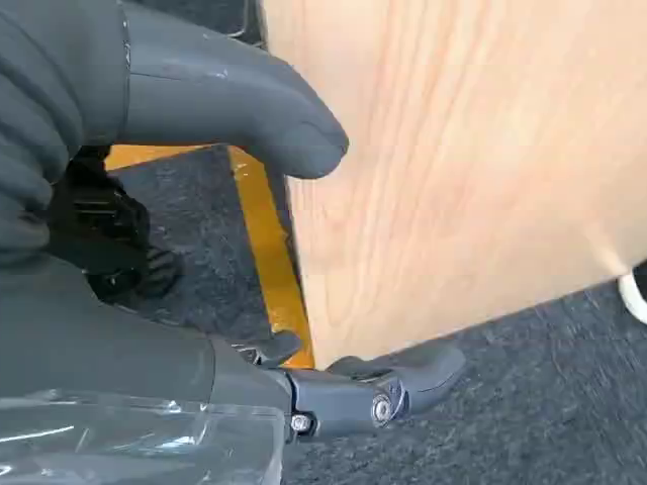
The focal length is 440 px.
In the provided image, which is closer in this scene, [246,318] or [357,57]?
[357,57]

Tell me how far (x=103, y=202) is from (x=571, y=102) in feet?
1.099

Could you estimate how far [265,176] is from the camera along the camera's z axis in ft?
2.762

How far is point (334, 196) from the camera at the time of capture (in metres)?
0.266

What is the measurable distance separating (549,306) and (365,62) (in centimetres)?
77.6

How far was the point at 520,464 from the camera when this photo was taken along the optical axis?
26.75 inches

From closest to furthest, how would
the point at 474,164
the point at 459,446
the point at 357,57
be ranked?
the point at 357,57, the point at 474,164, the point at 459,446

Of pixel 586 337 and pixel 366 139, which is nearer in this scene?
pixel 366 139

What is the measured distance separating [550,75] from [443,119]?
0.063 meters

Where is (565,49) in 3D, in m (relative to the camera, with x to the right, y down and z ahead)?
(0.125, -0.100, 0.217)

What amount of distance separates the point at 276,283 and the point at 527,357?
1.532ft

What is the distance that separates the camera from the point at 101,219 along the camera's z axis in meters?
0.344

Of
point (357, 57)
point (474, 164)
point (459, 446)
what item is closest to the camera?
point (357, 57)

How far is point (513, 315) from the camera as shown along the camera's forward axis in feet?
2.616

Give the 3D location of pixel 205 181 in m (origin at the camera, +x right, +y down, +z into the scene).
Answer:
(-0.220, -0.115, 0.837)

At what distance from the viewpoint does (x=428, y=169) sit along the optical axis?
27.5cm

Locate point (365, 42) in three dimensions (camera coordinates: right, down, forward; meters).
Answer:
(0.017, -0.082, 0.178)

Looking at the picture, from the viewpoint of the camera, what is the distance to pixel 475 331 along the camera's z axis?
0.780 m

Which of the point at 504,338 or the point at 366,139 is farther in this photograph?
the point at 504,338

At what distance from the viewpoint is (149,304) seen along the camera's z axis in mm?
722

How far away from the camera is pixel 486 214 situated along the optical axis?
1.206 ft

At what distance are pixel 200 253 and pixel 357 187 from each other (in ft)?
1.820

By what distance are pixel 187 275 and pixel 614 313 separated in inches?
31.38
